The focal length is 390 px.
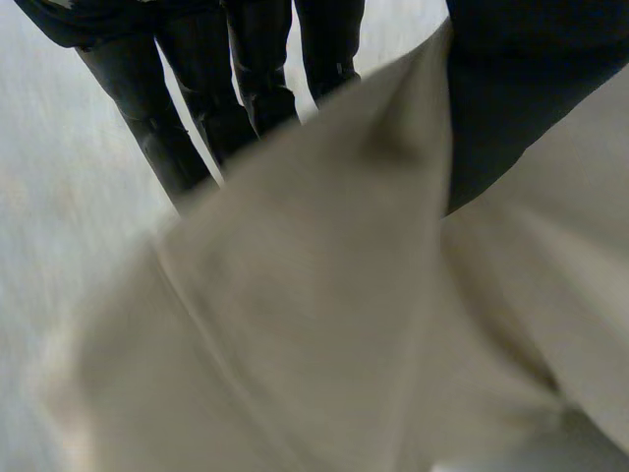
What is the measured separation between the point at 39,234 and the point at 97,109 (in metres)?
0.199

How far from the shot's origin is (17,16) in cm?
53.7

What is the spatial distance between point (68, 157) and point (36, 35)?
0.177 meters

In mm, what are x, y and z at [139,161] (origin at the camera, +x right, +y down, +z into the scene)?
(-269, -118, 585)

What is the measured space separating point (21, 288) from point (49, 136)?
8.51 inches

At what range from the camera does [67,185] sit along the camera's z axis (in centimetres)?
54.7

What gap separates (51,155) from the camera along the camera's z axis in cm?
54.3

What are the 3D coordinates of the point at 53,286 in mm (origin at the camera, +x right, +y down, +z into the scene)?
(-366, 66, 535)

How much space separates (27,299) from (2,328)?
46 mm

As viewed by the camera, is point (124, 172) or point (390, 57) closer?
point (124, 172)

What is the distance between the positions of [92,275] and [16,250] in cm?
10.0

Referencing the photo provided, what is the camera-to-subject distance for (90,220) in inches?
21.88

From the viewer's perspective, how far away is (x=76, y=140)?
0.555m

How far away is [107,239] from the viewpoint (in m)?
0.562

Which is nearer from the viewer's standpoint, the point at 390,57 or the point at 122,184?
the point at 122,184

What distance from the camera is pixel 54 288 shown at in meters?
0.535

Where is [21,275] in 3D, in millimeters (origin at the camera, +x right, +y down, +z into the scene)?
(-402, 50, 522)

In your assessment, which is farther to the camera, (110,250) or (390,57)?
(390,57)

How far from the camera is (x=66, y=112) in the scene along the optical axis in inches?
21.74

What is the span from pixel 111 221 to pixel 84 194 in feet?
0.176

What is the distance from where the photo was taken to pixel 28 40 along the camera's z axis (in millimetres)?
540
